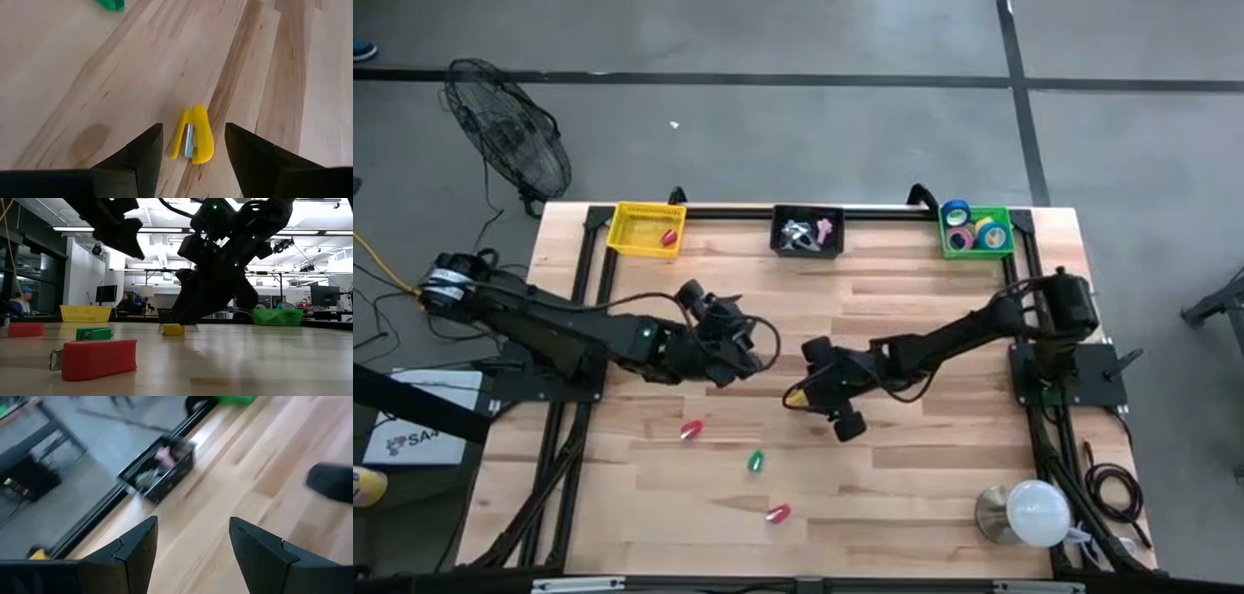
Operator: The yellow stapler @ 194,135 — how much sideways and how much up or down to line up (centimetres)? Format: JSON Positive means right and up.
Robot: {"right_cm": -0.1, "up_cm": -0.8}
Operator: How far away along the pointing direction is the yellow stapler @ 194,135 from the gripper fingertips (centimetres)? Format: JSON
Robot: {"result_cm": 0.7}
